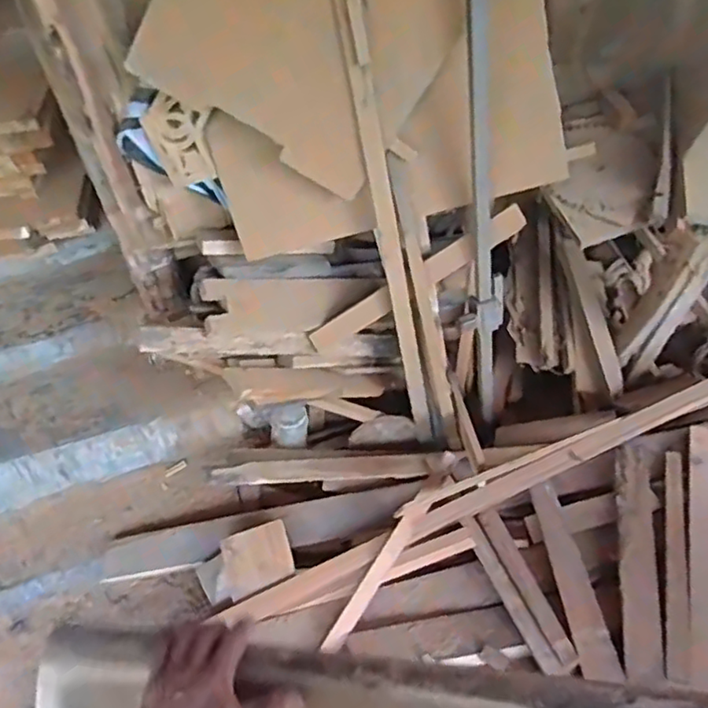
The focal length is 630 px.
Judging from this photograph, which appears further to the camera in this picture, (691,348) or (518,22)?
(691,348)

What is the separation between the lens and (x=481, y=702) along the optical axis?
0.529 metres

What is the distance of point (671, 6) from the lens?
1379mm

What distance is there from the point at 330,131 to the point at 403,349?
1.817 ft

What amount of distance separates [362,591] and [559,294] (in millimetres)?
975

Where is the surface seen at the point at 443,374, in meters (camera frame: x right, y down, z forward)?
(0.228, 0.051, 1.602)

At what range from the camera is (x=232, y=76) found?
120.8 centimetres

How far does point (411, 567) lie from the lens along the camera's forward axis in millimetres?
1414

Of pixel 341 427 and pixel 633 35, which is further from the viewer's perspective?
pixel 341 427

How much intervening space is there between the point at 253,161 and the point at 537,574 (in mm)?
1045

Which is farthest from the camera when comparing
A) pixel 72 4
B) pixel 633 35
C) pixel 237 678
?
pixel 633 35

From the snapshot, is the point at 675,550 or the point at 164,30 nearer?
the point at 164,30

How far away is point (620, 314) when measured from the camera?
69.55 inches

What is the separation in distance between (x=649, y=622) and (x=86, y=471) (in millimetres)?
1448

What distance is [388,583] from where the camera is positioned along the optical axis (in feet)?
4.702

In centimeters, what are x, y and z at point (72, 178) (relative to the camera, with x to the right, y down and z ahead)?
(-74.3, -46.5, 166.0)

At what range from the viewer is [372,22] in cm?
115.2

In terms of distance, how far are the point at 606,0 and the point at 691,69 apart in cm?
24.8

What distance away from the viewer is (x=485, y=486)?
144.3cm

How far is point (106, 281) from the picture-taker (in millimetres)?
1912

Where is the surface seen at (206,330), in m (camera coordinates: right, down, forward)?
(-0.330, -0.052, 1.404)

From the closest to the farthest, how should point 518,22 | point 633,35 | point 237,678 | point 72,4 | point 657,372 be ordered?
point 237,678 < point 72,4 < point 518,22 < point 633,35 < point 657,372

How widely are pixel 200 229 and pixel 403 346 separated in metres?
0.569
